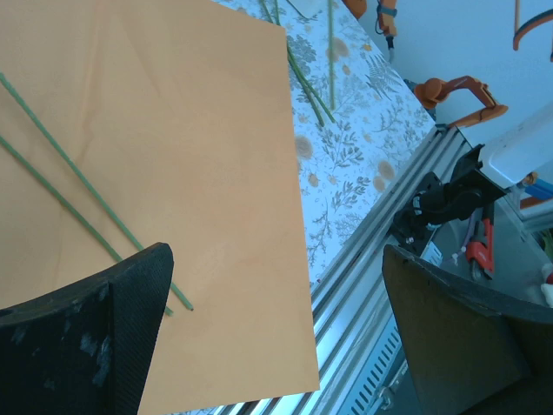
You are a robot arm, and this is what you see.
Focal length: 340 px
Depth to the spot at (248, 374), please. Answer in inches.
The depth is 14.3 inches.
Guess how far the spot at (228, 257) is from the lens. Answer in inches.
That's 15.6 inches.
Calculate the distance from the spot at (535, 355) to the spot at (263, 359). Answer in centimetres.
Around 35.3 centimetres.
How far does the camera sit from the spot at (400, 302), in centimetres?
Depth: 12.6 centimetres.
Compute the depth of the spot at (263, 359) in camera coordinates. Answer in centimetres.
It's roughly 37.8 centimetres from the lens.
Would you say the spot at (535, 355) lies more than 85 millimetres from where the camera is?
no
